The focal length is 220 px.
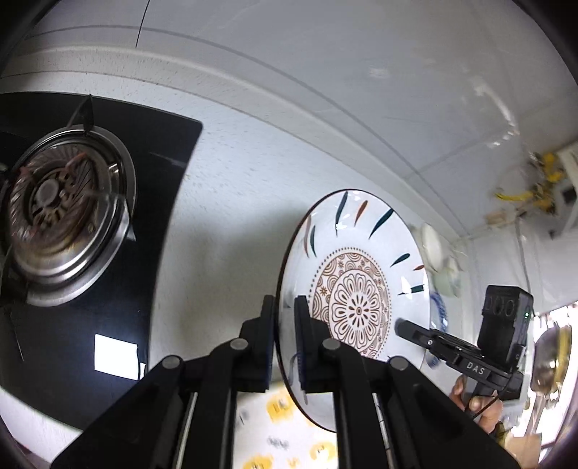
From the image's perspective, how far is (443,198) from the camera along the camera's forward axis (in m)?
0.476

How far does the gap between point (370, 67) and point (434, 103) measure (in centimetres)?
12.4

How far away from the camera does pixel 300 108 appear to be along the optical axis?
0.967 feet

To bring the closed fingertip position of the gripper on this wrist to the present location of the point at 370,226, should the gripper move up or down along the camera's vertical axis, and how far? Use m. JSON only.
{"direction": "up", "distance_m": 0.050}

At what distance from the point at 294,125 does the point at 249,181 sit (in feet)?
0.459

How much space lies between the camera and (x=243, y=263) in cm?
22.9

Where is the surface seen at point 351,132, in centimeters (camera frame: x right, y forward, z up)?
(11.2, 33.3, 19.0)

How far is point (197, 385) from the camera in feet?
0.212

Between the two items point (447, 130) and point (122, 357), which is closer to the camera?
point (122, 357)

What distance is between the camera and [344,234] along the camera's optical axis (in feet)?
0.583

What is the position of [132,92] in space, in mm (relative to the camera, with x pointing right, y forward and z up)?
(-209, 192, 205)

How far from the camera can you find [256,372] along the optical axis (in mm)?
70

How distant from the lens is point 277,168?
0.289m

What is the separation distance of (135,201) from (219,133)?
0.143m

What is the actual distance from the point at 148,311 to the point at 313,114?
34.1 cm

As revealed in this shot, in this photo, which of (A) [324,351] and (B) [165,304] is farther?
(B) [165,304]

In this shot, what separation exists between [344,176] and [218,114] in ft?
0.780

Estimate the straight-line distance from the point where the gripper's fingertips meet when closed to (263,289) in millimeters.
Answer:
106

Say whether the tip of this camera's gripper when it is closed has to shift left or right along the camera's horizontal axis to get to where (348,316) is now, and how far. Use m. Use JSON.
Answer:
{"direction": "right", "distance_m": 0.050}

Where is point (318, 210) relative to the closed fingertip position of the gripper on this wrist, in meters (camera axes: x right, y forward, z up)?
(0.022, 0.018, 0.057)

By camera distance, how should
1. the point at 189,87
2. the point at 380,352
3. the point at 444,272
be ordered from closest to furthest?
the point at 380,352 → the point at 189,87 → the point at 444,272

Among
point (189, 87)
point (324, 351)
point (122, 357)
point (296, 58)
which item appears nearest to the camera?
point (324, 351)

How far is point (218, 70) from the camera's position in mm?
226

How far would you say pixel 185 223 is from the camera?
0.677ft

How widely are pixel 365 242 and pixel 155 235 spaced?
19.3 centimetres

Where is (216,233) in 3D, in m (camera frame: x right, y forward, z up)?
(-0.072, 0.222, 0.011)

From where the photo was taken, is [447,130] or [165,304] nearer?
[165,304]
